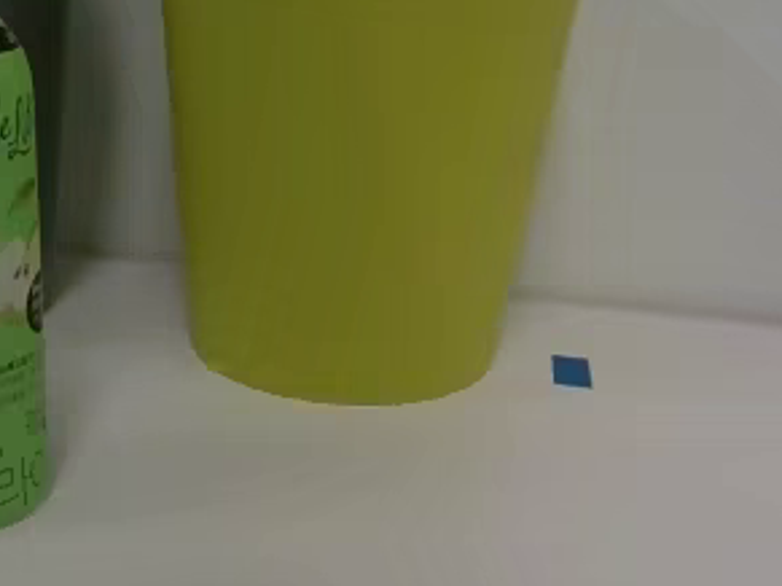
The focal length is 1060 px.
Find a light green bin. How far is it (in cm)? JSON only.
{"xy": [361, 98], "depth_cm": 41.6}
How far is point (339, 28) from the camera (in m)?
0.403
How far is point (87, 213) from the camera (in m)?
0.643
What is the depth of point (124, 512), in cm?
38.7
